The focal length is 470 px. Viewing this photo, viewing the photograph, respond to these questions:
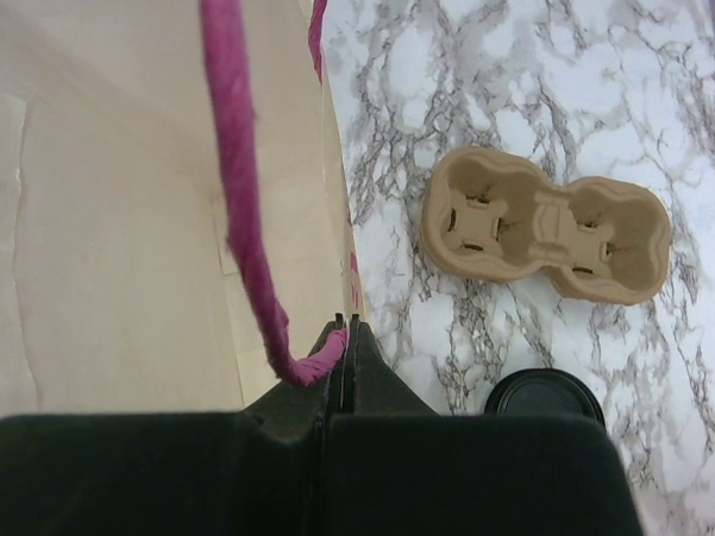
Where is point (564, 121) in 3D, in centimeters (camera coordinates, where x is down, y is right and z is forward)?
(-14.9, 21.1, 47.0)

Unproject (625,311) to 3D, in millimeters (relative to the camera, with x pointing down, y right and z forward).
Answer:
(43, 261, 445)

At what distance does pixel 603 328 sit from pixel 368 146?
28.4 centimetres

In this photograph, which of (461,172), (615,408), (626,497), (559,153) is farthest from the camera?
(559,153)

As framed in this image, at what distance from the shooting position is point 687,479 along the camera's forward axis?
1.397 feet

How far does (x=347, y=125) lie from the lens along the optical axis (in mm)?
439

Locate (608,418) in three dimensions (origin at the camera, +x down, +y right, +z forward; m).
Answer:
(0.141, 0.234, 0.425)

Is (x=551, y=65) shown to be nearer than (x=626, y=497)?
No

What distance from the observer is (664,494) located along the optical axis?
0.42m

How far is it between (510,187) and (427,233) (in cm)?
9.5

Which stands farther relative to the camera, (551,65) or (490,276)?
(551,65)

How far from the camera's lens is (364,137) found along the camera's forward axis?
440mm

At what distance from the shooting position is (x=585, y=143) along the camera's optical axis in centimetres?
46.9

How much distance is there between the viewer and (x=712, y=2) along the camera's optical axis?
1.707 feet

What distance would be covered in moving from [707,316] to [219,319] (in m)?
0.47

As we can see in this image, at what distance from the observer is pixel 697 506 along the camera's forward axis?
423 millimetres

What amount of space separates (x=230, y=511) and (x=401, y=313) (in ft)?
1.26

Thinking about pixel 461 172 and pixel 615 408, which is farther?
pixel 615 408

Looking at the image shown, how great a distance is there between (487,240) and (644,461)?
256 mm

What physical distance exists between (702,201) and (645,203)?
0.14 metres

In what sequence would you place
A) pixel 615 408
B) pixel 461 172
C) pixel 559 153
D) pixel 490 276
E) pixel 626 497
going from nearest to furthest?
pixel 626 497
pixel 490 276
pixel 461 172
pixel 615 408
pixel 559 153

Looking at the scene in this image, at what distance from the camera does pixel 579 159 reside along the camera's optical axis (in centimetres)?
46.5

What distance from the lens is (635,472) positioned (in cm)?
42.0
